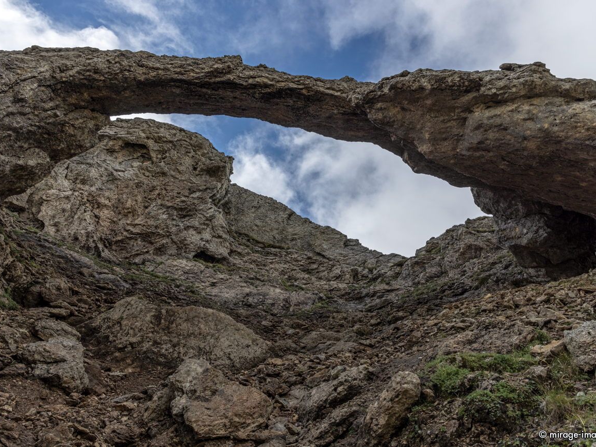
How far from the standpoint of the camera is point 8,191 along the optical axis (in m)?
15.4

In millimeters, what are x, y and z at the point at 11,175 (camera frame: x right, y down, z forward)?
(-9291, -1572, 14934)

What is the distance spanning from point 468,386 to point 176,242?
20.7 m

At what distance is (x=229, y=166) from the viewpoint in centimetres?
3193

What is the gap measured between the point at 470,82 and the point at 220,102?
9.39 meters

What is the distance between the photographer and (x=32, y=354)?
1074cm

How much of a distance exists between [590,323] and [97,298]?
1449 cm

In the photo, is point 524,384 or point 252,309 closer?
point 524,384

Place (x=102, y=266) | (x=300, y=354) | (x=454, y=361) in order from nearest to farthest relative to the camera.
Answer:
(x=454, y=361) → (x=300, y=354) → (x=102, y=266)

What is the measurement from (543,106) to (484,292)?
25.4ft

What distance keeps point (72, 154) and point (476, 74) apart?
46.9 feet

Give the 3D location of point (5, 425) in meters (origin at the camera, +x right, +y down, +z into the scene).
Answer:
(-5.35, 3.70, 8.42)

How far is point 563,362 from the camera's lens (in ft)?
24.4

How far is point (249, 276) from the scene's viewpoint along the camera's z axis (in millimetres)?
24207

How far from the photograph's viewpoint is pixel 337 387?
30.5 ft

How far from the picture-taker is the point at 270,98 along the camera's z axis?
18.1 m

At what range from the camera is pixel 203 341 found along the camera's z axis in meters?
13.6

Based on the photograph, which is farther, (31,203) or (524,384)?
(31,203)

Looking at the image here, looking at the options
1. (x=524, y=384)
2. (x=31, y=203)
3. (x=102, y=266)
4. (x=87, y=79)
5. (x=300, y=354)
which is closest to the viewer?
(x=524, y=384)

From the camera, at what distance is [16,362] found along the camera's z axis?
10587 millimetres

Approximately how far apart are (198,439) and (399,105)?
12600mm

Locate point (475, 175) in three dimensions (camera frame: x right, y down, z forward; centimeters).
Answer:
(642, -173, 1673)

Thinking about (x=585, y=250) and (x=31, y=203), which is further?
(x=31, y=203)
